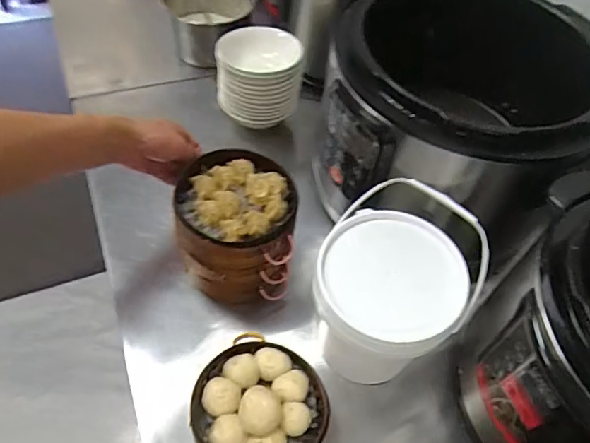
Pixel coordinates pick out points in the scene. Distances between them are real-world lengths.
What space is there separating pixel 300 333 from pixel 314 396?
0.213 metres

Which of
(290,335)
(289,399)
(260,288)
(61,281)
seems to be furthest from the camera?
(61,281)

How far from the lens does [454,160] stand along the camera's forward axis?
60.4 centimetres

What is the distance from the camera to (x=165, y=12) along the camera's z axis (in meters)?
1.013

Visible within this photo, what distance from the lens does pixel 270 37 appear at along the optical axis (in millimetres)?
916

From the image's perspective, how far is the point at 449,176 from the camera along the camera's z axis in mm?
636

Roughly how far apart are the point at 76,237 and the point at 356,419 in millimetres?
1037

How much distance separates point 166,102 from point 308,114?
1.023ft

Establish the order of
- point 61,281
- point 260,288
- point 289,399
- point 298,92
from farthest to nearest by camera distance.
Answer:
point 61,281 > point 298,92 > point 260,288 > point 289,399

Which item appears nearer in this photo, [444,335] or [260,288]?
[444,335]

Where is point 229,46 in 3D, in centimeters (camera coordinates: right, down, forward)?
(-12.8, -34.1, 95.9)

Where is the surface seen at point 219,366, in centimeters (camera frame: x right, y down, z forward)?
(-9.9, 19.0, 63.7)

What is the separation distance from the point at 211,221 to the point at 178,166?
10.2 centimetres

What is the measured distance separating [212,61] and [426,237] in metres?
0.646

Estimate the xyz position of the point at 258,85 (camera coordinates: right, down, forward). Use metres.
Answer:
(-0.062, -0.235, 0.846)

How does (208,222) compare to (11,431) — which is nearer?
(208,222)

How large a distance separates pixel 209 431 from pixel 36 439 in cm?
102.5

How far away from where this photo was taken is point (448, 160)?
1.990 ft

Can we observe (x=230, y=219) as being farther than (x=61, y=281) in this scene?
No

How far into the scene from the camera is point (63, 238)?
1475mm

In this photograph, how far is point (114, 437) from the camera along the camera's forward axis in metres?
1.326

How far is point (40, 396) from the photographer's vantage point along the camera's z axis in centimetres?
139.8

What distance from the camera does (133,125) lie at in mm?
644
